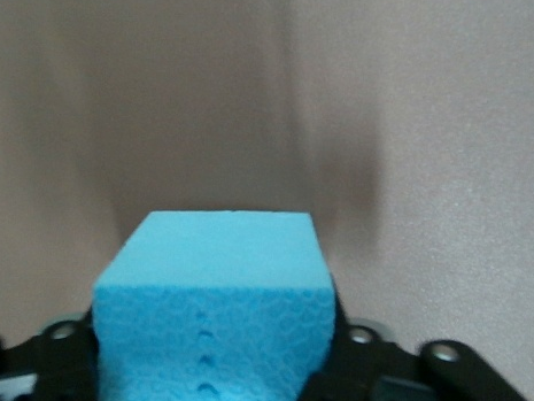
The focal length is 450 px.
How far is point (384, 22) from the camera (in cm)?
14.8
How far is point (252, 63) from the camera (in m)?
0.158
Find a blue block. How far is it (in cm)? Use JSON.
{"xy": [214, 305], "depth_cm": 10.4}
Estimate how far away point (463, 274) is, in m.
0.155
